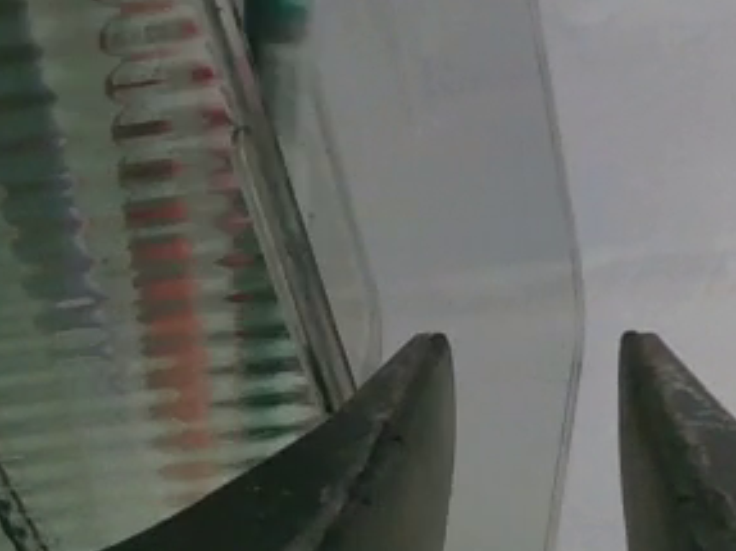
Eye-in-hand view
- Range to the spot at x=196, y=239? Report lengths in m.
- Around 0.125 meters.
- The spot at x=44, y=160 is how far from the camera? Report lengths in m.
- Around 0.120 meters.
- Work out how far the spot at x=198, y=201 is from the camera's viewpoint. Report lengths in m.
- Around 0.122 meters.
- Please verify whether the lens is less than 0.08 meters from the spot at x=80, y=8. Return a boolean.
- False
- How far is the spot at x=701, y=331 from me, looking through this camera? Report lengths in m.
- Around 0.523 meters.
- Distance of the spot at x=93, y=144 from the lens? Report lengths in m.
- Around 0.119 meters.
